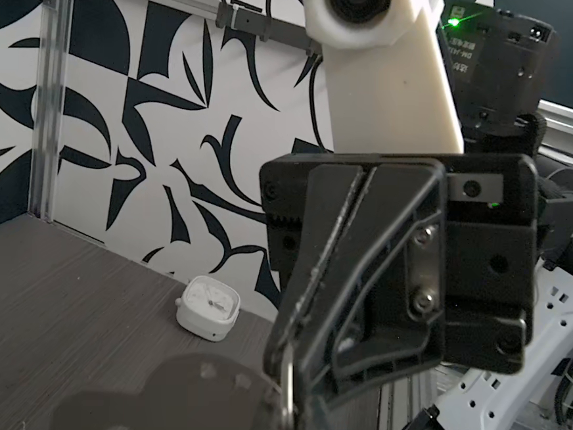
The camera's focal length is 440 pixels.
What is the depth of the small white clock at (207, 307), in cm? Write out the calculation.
True span ≈ 9.0 cm
Edges: (182, 294), (234, 321)
Span in the image = sqrt((234 - 182)^2 + (321 - 294)^2) = 59 px
Depth = focal length * true span / span in the image = 440 * 9.0 / 59 = 67.1 cm
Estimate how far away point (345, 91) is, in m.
0.17
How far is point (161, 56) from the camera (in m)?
0.78
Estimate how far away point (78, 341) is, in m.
0.62
